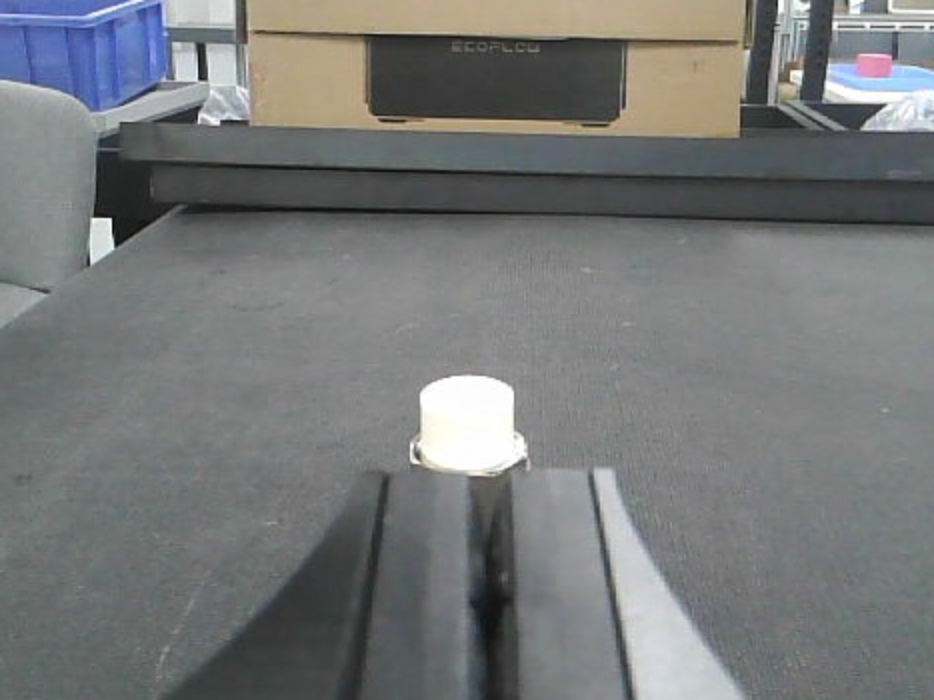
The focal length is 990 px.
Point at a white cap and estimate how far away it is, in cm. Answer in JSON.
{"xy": [467, 415], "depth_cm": 32.2}
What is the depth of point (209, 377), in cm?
56.2
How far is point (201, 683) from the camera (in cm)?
7.5
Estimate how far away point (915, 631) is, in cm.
35.4
